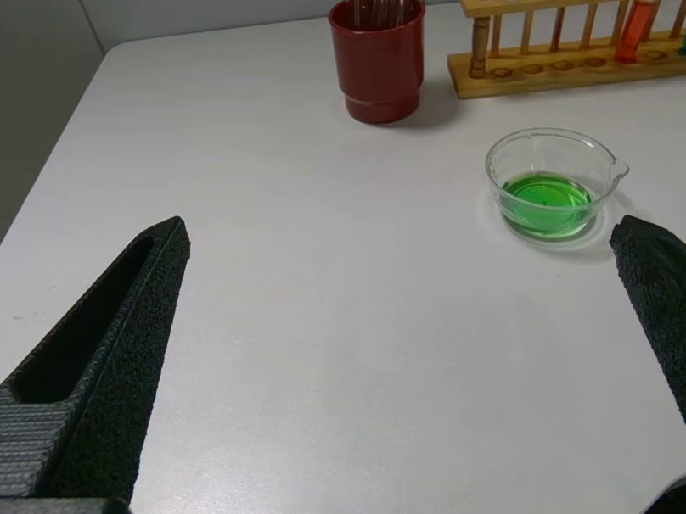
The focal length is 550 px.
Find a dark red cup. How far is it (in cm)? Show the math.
Pixel: (385, 39)
Opposite edges: (335, 57), (422, 57)
Span in pixels = 422 - 335 = 87 px
Actual span ≈ 7.3 cm
Depth = focal length * actual span / span in pixels = 550 * 7.3 / 87 = 46.1 cm
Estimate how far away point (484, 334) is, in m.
0.328
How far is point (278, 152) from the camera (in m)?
0.483
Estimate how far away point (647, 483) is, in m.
0.259
